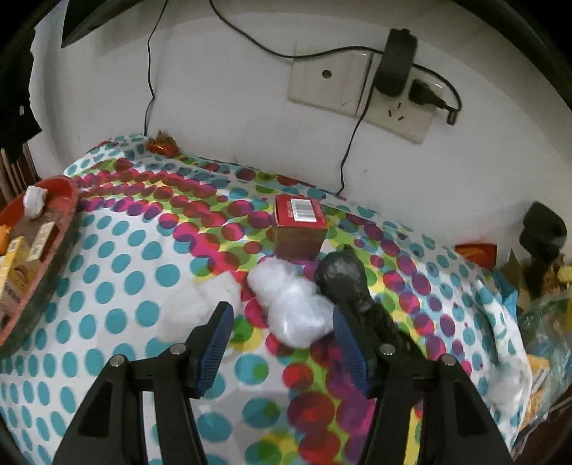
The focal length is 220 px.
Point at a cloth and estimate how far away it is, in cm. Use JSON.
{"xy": [118, 250], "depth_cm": 18.9}
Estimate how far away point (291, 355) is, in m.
0.154
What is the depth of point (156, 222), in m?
0.222
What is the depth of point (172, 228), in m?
0.220
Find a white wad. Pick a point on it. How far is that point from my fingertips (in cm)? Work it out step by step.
Where the fingertips would meet: pixel (283, 307), depth ≈ 12.9 cm
White wad: pixel (289, 304), depth ≈ 14.5 cm
Forward = object depth - fingertip depth = 14.5 - 12.9 = 1.6 cm
Right of the fingertips ≈ 0.4 cm
Down from the fingertips ≈ 0.2 cm
Straight-line distance = √(forward² + right² + down²) = √(1.6² + 0.4² + 0.2²) = 1.7 cm
